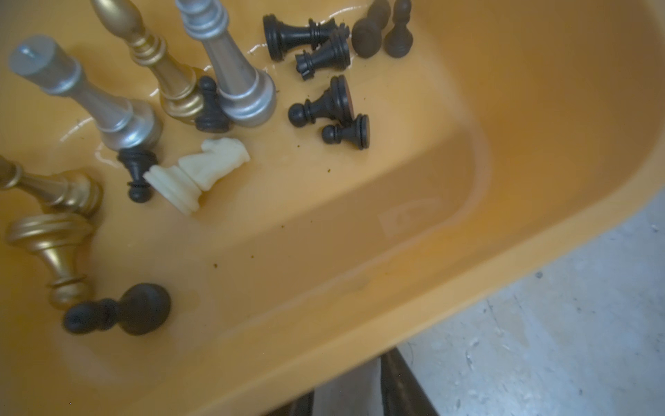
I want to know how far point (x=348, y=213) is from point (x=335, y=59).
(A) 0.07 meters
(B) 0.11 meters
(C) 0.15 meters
(A)
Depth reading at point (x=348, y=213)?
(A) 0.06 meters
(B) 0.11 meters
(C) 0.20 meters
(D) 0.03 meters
(B)
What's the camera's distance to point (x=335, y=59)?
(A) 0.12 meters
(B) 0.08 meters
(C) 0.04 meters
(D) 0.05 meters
(A)
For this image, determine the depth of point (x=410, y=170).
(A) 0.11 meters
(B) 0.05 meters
(A)
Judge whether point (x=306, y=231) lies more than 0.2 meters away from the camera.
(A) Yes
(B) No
(B)
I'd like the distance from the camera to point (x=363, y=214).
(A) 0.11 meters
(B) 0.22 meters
(A)
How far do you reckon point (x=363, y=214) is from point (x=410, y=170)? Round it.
0.03 meters
